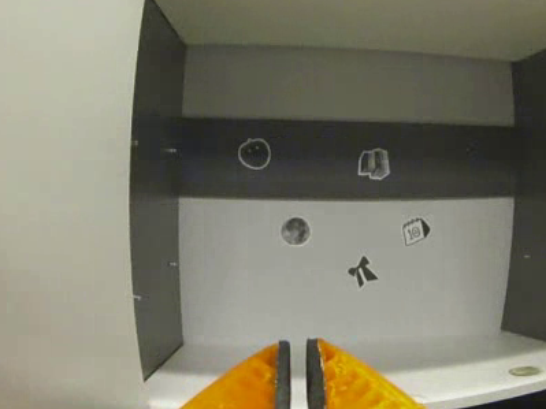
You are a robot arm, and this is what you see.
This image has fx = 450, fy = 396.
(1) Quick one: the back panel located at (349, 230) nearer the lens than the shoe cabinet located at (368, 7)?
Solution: no
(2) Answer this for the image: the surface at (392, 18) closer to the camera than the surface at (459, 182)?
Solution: yes
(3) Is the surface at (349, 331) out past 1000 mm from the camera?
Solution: no
